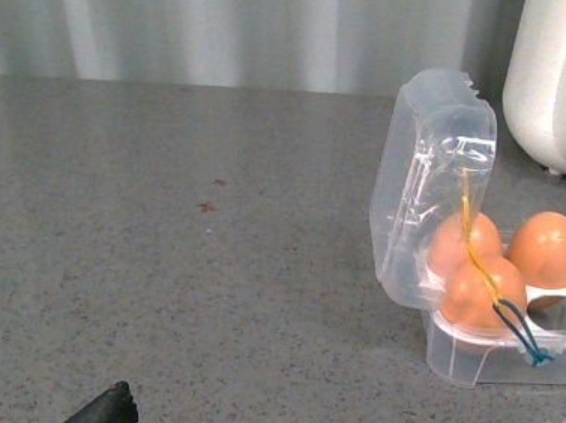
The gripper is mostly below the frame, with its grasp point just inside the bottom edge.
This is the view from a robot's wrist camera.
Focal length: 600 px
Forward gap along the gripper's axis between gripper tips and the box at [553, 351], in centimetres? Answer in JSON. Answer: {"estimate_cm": 15.5}
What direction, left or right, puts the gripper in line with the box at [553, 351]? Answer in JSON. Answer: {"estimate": "right"}
